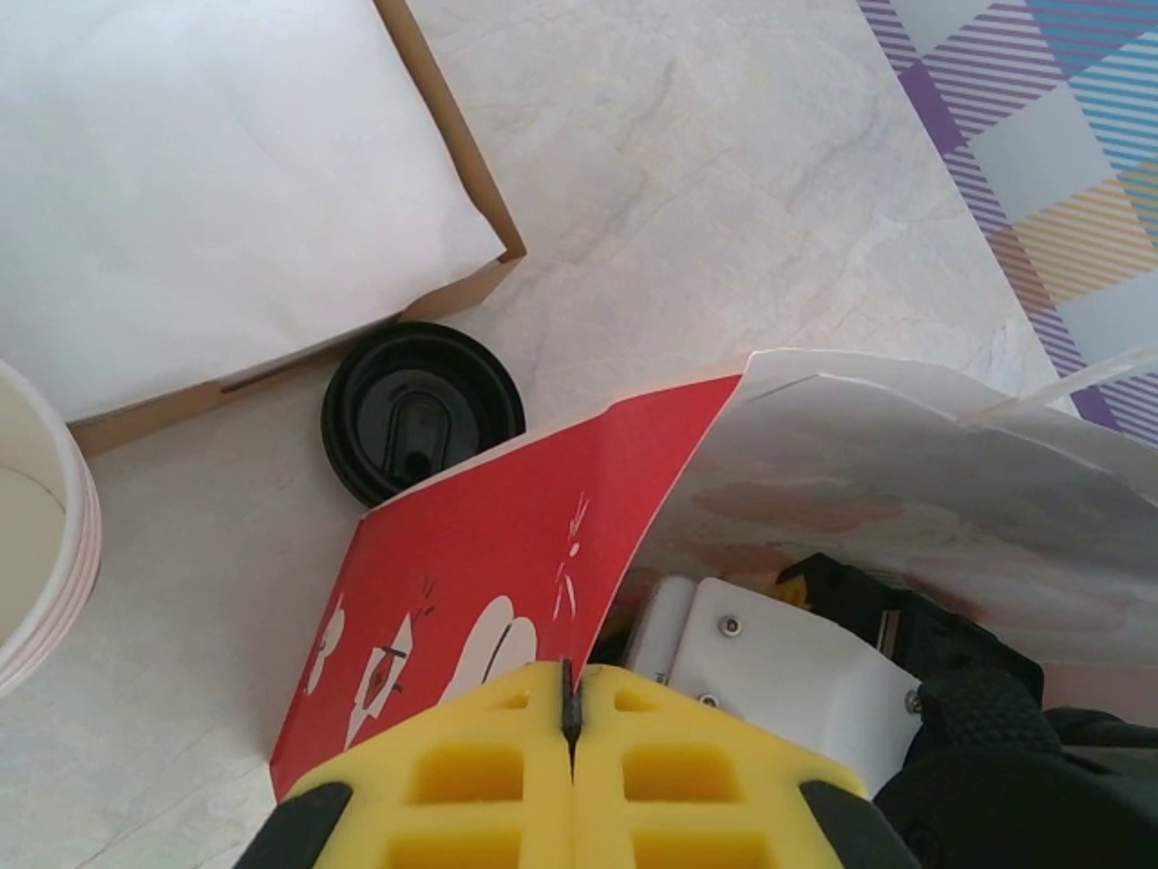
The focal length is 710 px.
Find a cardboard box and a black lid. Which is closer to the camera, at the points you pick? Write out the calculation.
Cardboard box: pixel (102, 433), depth ≈ 26.1 cm
Black lid: pixel (420, 399), depth ≈ 33.0 cm
Depths: 26.1 < 33.0
Closer to the camera: cardboard box
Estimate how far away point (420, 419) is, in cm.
32.8
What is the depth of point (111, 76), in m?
0.28
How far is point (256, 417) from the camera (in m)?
0.31
